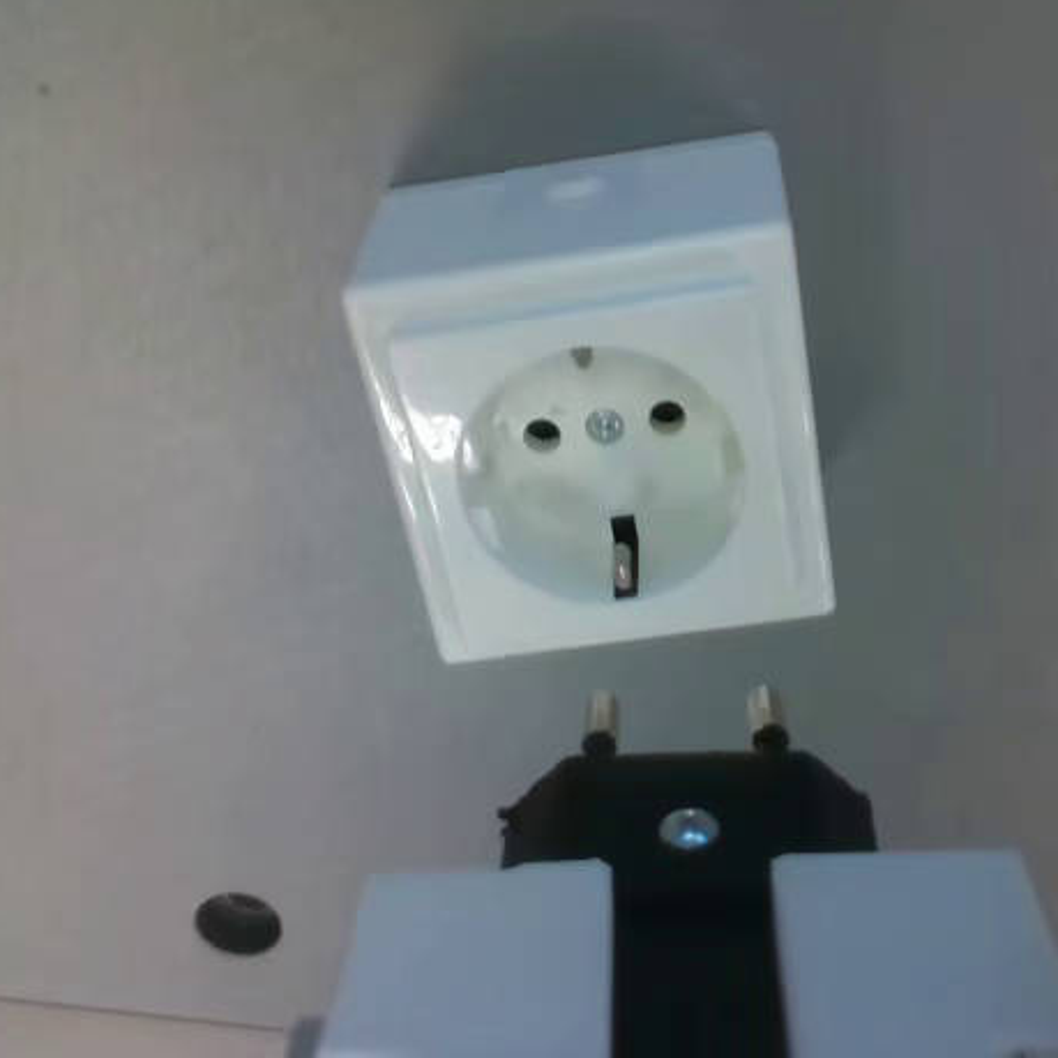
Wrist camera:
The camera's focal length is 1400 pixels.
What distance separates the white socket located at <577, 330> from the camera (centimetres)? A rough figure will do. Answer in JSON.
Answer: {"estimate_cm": 18}
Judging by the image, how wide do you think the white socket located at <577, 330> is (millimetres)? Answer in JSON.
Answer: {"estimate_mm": 58}
